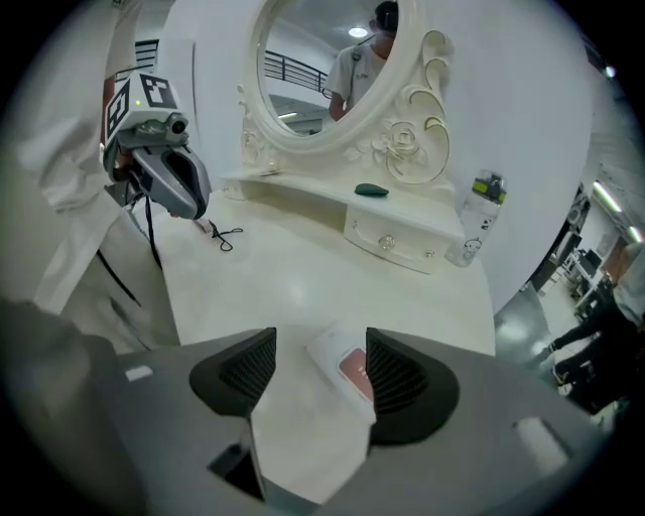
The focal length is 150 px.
Find the distance between the small pink-labelled white box at pixel (352, 373) and the camera. Report lengths in cm. Tell me briefly.
Answer:
Depth: 11.7 cm.
Now find how far the spot at pixel (348, 135) is from the small pink-labelled white box at pixel (352, 373). Report lengths in cm. Answer in a sentence.
Answer:
I'd say 39.3 cm.
From the spot at pixel (263, 130), how far is the spot at pixel (209, 323) (cm)? Tell me briefly.
Answer:
Just about 52.8 cm.
Which one is closer up, the spot at pixel (263, 130) or the spot at pixel (349, 390)? Answer in a sentence.
Answer:
I'd say the spot at pixel (349, 390).
The spot at pixel (348, 135) further away than the spot at pixel (209, 323)? True or false?
Answer:
True.
camera to the spot at pixel (438, 234) distance pls
Report lengths in cm. Tell me briefly.
Answer:
Approximately 16.2 cm.
